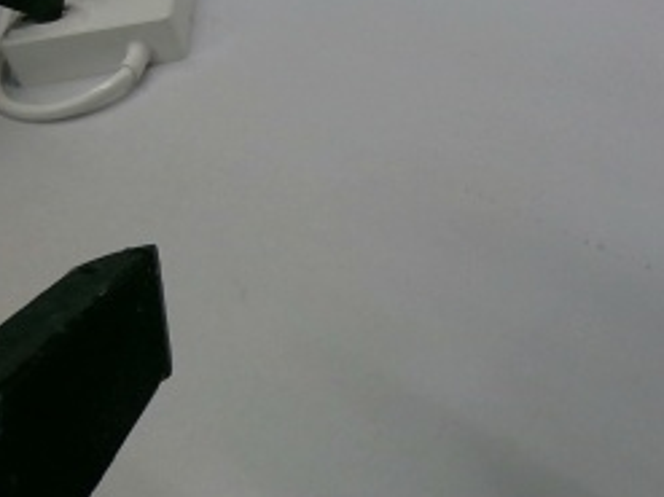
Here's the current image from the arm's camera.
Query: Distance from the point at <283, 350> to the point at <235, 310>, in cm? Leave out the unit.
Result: 2.4
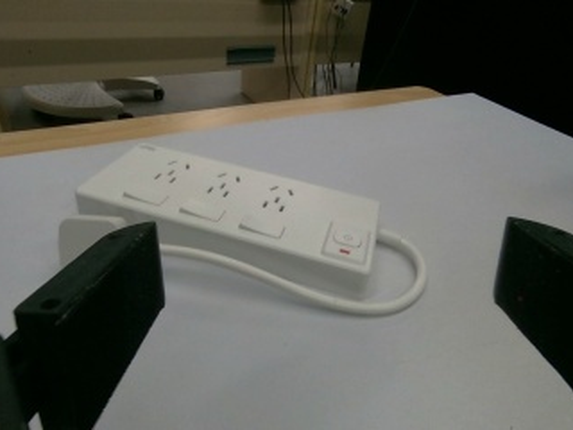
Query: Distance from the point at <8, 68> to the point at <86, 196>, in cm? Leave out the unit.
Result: 121.1
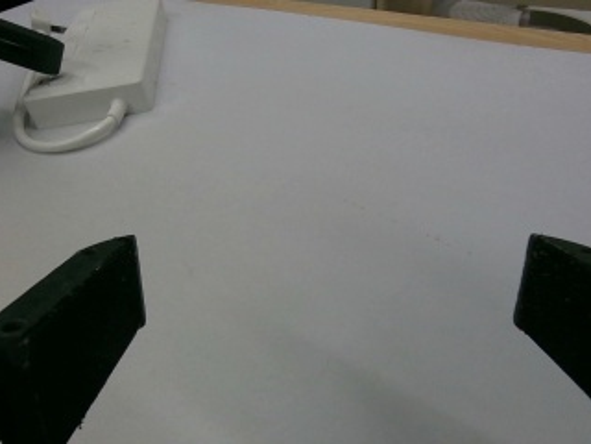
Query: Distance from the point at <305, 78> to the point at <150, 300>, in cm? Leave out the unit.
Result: 21.2
